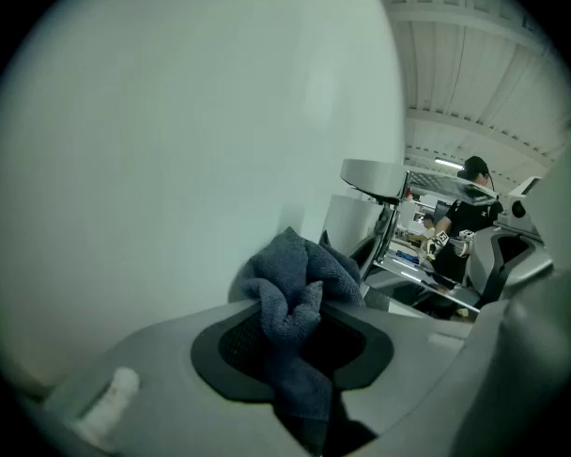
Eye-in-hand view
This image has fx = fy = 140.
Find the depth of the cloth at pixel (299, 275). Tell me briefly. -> Roughly 4.1 inches from the viewpoint.
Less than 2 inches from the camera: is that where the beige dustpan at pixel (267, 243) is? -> I can't spot any beige dustpan.
